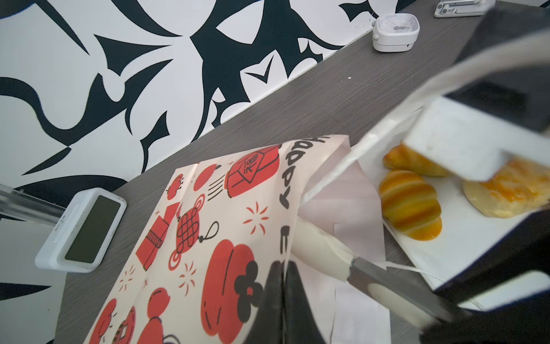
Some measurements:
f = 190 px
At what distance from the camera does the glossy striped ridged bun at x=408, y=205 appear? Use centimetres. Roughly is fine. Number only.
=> 24
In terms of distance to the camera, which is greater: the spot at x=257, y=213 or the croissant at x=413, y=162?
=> croissant at x=413, y=162
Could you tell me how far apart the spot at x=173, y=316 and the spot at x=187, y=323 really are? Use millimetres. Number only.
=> 20
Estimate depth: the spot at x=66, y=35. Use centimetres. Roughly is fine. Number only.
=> 31
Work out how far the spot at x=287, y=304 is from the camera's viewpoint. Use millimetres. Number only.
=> 68
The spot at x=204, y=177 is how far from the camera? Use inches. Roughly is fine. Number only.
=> 8
